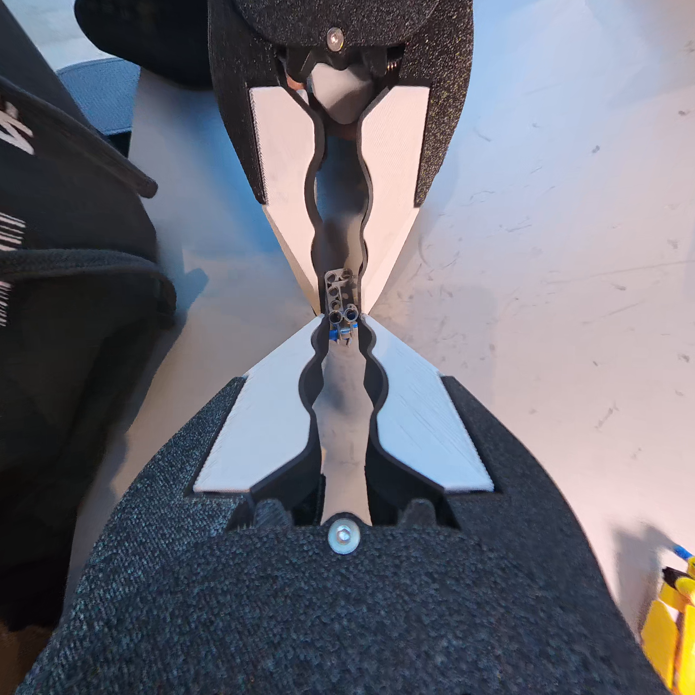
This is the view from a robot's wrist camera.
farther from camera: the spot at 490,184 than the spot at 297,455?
Yep.
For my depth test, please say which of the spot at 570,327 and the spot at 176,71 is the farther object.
The spot at 176,71.
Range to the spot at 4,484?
~146 millimetres.
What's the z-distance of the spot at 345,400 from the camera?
~173 millimetres.
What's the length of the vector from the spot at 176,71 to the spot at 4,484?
~282 millimetres.
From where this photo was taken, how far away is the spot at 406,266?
~180 millimetres.
